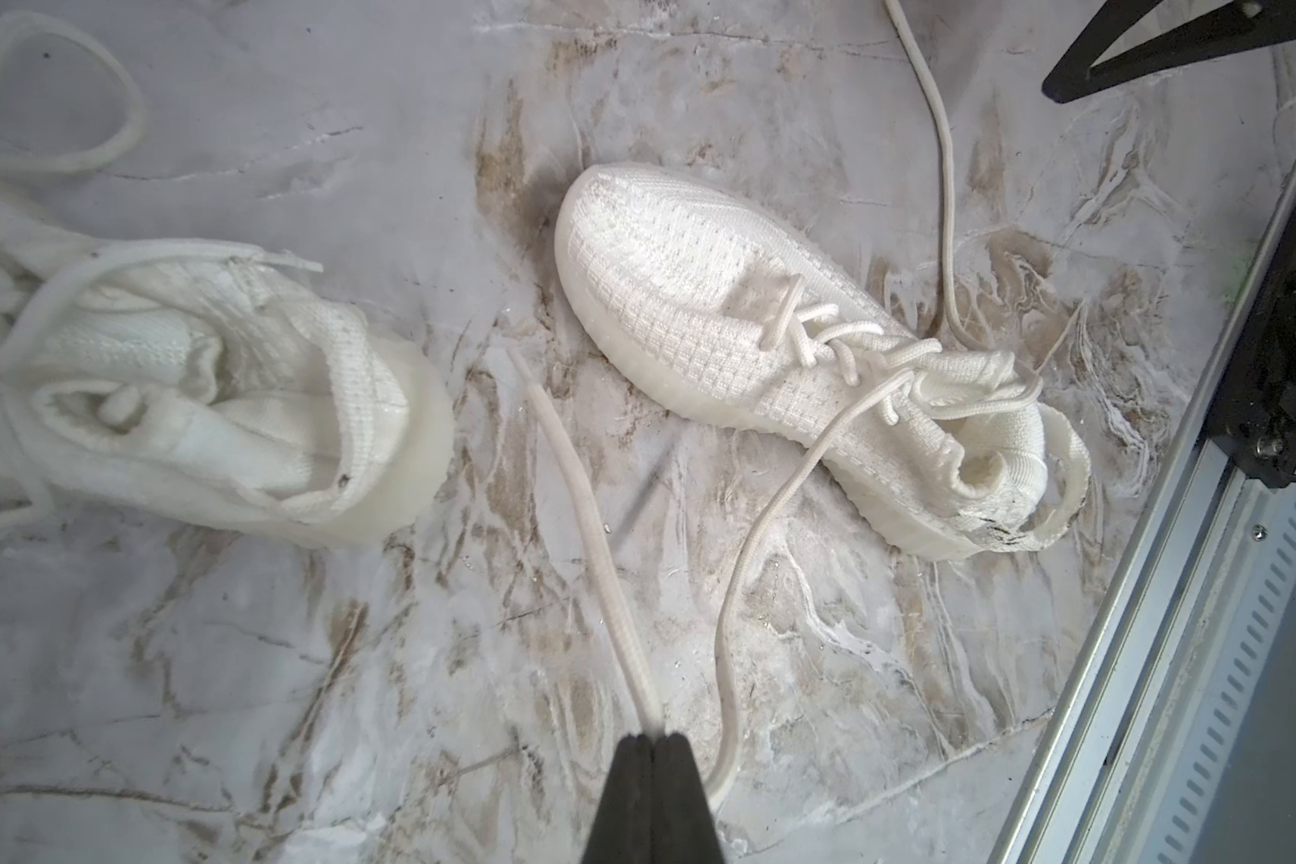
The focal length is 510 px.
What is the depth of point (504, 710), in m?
0.21
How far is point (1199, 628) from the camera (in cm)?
31.3
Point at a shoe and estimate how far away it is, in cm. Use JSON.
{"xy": [710, 300], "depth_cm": 20.5}
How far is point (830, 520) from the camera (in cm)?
25.0
